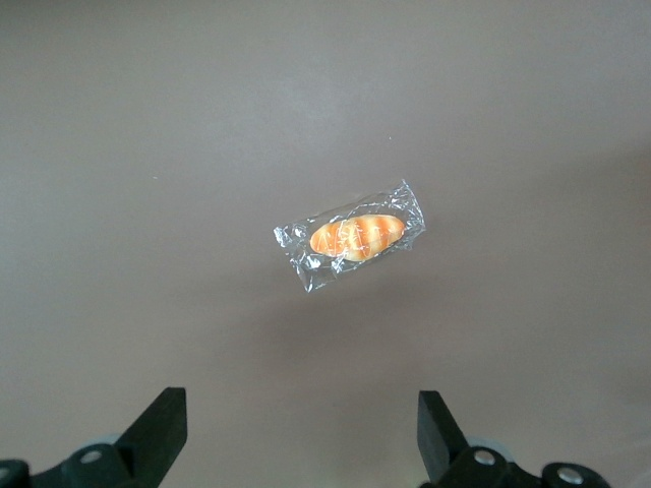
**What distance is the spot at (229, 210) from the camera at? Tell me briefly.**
About 0.561 meters.

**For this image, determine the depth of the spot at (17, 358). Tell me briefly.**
Maybe 0.591 meters.

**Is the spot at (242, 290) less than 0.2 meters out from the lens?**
No.

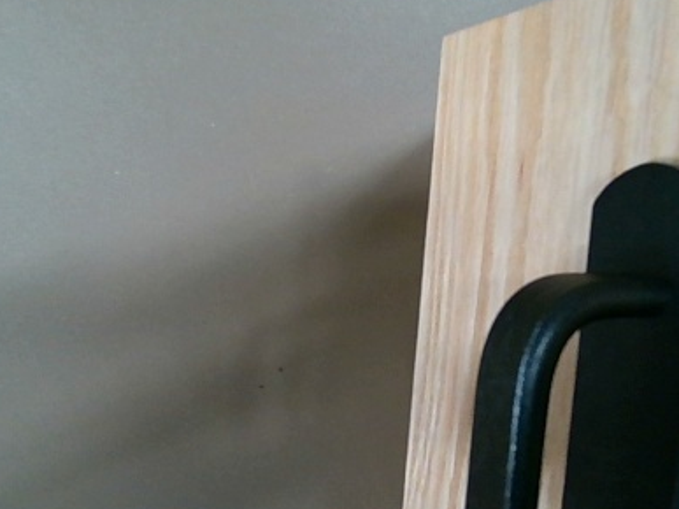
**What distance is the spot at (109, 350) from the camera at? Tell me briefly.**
About 0.324 meters.

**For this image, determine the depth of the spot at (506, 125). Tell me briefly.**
Maybe 0.180 meters.

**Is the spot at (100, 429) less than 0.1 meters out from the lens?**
No.

